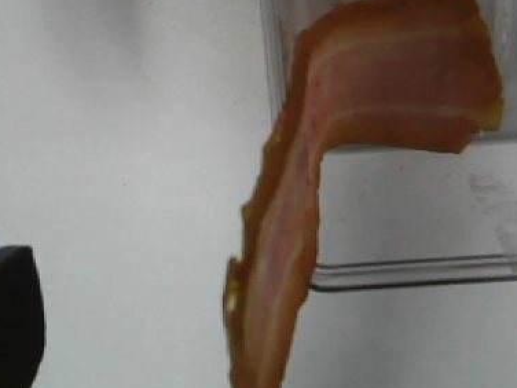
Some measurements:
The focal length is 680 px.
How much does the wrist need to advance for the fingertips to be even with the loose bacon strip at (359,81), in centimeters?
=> 6.7 centimeters
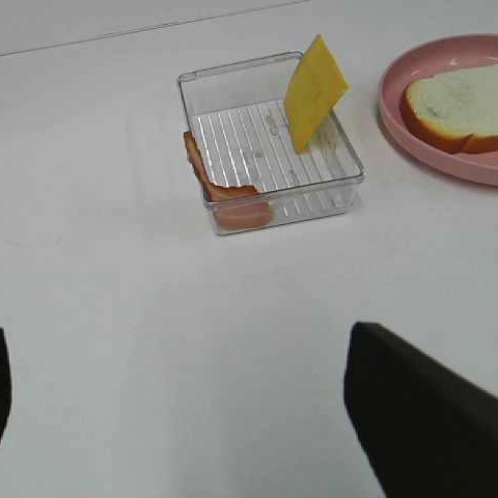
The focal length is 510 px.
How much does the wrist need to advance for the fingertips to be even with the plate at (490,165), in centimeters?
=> 31.0 centimeters
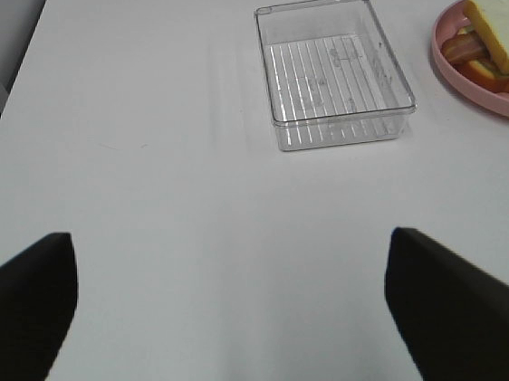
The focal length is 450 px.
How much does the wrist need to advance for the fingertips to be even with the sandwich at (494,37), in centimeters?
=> 35.8 centimeters
